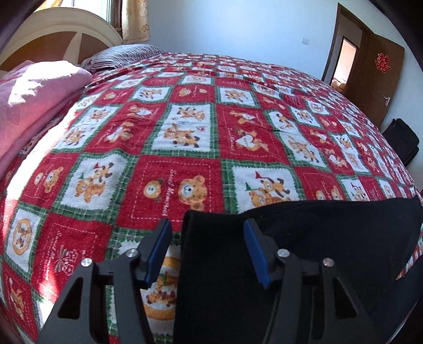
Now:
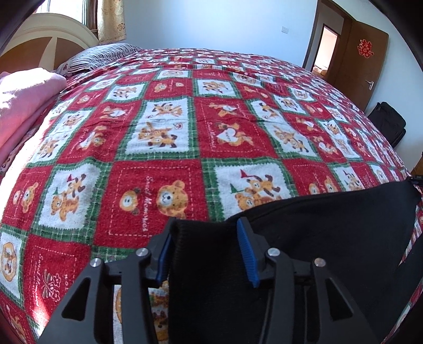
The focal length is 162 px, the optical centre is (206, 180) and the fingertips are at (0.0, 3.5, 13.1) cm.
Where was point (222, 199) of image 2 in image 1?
[237, 195]
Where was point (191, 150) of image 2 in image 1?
[212, 151]
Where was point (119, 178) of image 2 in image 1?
[144, 169]
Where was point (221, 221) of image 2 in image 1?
[234, 214]
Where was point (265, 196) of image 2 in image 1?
[275, 196]
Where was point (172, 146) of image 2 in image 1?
[195, 146]
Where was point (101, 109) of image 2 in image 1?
[128, 107]
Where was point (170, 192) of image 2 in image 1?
[191, 185]
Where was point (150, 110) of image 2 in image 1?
[175, 112]
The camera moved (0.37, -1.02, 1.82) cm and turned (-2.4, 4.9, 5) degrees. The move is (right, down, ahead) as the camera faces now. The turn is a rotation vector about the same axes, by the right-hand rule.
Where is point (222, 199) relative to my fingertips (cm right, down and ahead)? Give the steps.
In image 1: (237, 195)
Lens distortion: small
With the camera's turn undone = (237, 195) rotated by (2.4, -4.9, -5) degrees = (224, 186)
Shift in y = 186 − 199 = -13 px
Pixels from centre = 186 − 180 = 6 px
Depth = (focal length × move down − pixels from centre × move ahead) ÷ shift = (162 × (-1.02) − 6 × 1.82) ÷ (-13) = (-165.24 − 10.92) ÷ (-13) = -176.16 ÷ (-13) = 13.6 cm
Right of the camera = (x − centre x) × depth ÷ focal length = (222 − 206) × 13.6 ÷ 162 = 1.3 cm
Down from the camera = (y − centre y) × depth ÷ focal length = (199 − 180) × 13.6 ÷ 162 = 1.6 cm
From the fingertips = (right, down, depth) − fingertips = (1.3, 1.6, 13.6) − (0.0, 3.5, 13.1) = (1.3, -1.9, 0.5) cm
Between the fingers? maybe
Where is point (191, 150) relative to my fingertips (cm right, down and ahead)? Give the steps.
In image 1: (212, 151)
Lens distortion: small
With the camera's turn undone = (212, 151) rotated by (2.4, -4.9, -5) degrees = (195, 144)
Shift in y = 144 − 150 = -6 px, too small to triangulate
Depth ≈ 17.4 cm
Right of the camera = (x − centre x) × depth ÷ focal length = (191 − 206) × 17.4 ÷ 162 = -1.6 cm
Down from the camera = (y − centre y) × depth ÷ focal length = (150 − 180) × 17.4 ÷ 162 = -3.2 cm
From the fingertips = (right, down, depth) − fingertips = (-1.6, -3.2, 17.4) − (0.0, 3.5, 13.1) = (-1.6, -6.7, 4.3) cm
Between the fingers? no
